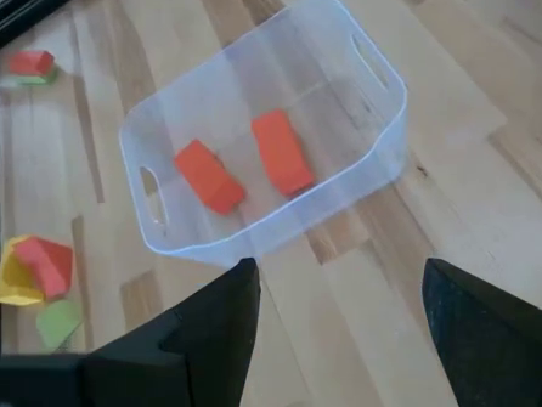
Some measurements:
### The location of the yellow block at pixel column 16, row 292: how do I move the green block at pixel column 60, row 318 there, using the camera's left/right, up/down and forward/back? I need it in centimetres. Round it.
Left: 5 centimetres, up: 2 centimetres and forward: 1 centimetre

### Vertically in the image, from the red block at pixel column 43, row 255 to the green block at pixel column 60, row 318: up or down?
Down

